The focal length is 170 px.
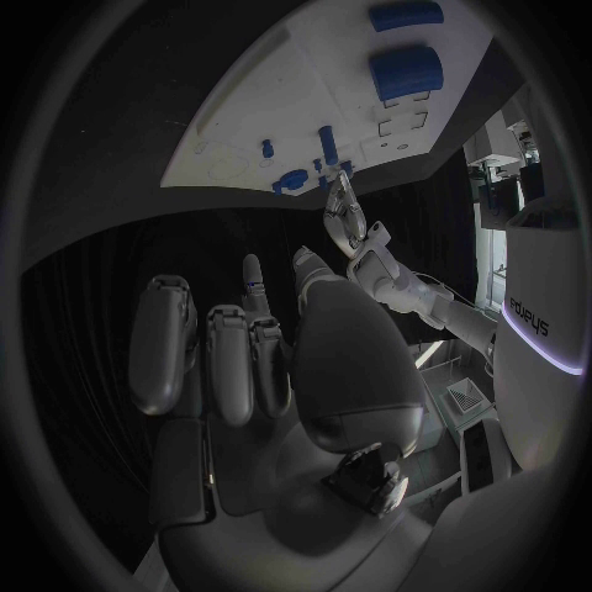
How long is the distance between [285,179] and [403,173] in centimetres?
42.9

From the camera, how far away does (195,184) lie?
0.21m

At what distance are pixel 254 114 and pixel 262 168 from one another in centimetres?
14.5

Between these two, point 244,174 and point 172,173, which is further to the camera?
point 244,174

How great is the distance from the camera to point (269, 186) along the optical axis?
1.123ft

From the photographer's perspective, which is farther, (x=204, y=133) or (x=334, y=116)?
(x=334, y=116)

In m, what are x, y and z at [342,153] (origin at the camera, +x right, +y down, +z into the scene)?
(0.090, -0.203, 0.249)

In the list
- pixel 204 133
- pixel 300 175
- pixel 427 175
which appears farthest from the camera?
pixel 427 175

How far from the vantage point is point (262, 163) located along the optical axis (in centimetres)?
23.5

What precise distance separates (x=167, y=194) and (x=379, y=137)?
14.05 inches

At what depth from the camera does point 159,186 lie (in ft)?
0.58

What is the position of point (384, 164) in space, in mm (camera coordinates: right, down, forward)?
(240, -270, 342)

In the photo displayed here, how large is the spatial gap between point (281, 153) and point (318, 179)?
0.706 ft

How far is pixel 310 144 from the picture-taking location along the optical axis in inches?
7.55

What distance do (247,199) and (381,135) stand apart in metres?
0.32

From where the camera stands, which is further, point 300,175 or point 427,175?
point 427,175

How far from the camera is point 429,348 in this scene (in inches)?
60.20

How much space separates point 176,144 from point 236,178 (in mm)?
130

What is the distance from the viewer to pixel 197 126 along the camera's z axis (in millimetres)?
111

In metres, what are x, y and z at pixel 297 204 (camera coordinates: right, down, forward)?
(0.022, -0.277, 0.600)

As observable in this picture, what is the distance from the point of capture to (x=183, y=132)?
118mm

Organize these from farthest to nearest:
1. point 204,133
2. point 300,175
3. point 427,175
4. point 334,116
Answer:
point 427,175, point 300,175, point 334,116, point 204,133

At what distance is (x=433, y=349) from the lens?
4.953 ft
